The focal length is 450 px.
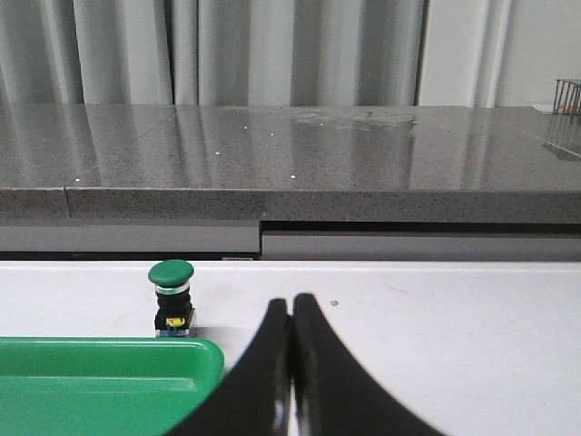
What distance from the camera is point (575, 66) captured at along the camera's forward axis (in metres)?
1.05

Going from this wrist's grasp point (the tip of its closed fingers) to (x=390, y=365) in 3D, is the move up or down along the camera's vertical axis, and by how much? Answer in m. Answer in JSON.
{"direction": "down", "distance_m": 0.105}

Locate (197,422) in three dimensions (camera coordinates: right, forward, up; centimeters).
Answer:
(-1.3, 6.4, -3.1)

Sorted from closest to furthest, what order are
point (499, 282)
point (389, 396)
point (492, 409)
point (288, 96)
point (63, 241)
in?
point (389, 396), point (492, 409), point (499, 282), point (63, 241), point (288, 96)

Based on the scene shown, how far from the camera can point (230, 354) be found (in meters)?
0.40

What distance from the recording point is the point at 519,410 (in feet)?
1.14

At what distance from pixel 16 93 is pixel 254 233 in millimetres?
886

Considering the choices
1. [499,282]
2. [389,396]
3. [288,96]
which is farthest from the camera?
[288,96]

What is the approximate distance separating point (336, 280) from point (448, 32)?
2.548ft

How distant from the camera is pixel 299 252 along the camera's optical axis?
1.845 ft

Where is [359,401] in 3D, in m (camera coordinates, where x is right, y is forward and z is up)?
(0.011, 0.069, -0.030)

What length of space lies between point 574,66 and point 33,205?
114.5 cm

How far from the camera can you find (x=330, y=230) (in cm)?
55.8

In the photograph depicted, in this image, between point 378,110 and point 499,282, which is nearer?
point 499,282

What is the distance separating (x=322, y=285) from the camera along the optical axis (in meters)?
0.51

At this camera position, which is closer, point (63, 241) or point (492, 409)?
point (492, 409)

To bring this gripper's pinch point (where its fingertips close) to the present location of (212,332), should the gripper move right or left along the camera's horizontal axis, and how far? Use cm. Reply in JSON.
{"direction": "left", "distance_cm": 7.5}

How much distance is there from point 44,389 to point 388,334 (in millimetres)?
301

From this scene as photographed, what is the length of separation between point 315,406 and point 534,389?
37.7 cm

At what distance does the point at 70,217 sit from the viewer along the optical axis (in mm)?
532

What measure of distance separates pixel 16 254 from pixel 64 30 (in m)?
0.69

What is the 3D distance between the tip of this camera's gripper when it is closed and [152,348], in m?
0.30

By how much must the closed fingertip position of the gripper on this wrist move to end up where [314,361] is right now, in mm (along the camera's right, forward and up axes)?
(2, -35, 4)

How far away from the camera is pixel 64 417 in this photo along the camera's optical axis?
13.36 inches

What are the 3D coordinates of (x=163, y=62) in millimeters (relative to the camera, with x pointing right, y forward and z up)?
(-291, 1057, 341)

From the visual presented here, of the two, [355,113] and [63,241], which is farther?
[355,113]

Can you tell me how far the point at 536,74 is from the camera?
3.474ft
